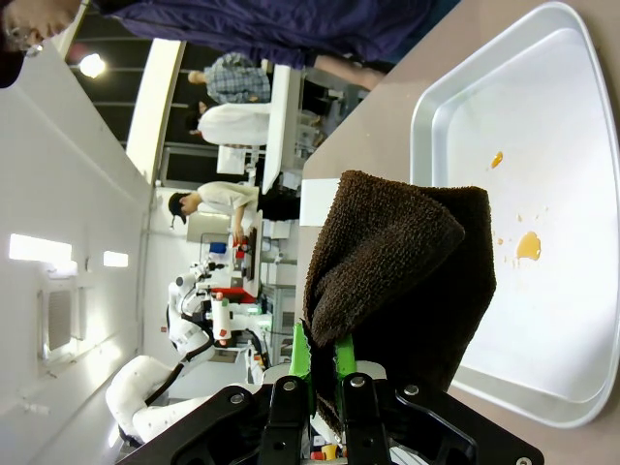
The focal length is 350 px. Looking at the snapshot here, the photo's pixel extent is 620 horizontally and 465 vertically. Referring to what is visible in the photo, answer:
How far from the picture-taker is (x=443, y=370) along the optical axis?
0.473ft

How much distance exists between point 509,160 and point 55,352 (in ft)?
10.916

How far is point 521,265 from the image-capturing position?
0.961 ft

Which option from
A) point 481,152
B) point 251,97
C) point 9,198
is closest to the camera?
point 481,152

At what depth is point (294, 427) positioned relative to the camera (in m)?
0.084

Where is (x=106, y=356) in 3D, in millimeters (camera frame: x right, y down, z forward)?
(-2496, 1444, 3674)

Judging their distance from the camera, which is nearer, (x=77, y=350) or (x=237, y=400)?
(x=237, y=400)

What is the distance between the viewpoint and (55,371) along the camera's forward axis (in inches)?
91.62

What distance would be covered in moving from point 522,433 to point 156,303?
6121 mm

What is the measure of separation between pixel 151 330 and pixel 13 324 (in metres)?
3.868

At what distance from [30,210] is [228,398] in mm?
2805

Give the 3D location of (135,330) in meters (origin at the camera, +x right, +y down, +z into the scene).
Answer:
(-2.776, 1.458, 5.034)

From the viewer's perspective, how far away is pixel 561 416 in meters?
0.201

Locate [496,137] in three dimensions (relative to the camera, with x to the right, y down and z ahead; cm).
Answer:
(20.0, -10.9, 33.4)

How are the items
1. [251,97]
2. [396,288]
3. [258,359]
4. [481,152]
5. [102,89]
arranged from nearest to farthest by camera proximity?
1. [396,288]
2. [481,152]
3. [258,359]
4. [251,97]
5. [102,89]

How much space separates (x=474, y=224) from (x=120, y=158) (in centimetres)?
481.4

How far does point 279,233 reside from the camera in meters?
5.725

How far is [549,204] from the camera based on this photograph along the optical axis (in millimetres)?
262

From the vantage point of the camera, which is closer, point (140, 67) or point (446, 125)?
point (446, 125)

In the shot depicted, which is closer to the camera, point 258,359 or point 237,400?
point 237,400

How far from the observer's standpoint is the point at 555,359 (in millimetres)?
237

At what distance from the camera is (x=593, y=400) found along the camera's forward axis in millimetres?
186

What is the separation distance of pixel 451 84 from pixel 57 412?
342.7 cm
